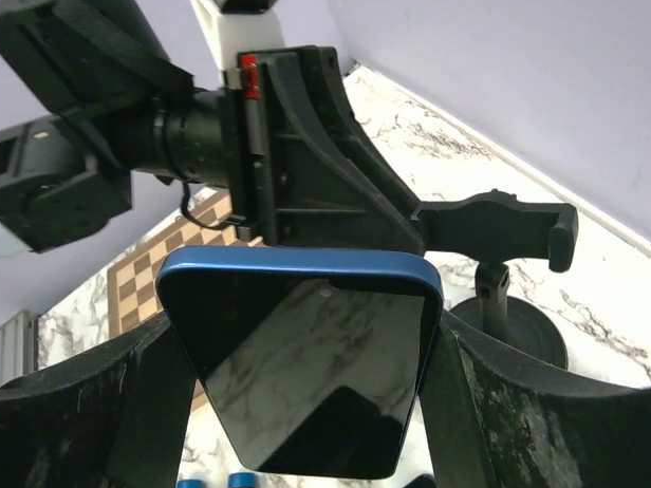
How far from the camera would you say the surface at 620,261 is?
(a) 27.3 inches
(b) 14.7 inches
(b)
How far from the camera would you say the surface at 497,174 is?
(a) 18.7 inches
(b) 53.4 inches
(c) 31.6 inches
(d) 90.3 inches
(a)
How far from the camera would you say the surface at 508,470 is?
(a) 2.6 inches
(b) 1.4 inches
(a)
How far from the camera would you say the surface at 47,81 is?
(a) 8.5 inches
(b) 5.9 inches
(a)
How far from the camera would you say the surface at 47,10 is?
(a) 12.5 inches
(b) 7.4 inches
(b)
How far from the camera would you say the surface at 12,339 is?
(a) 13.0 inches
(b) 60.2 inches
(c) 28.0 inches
(c)
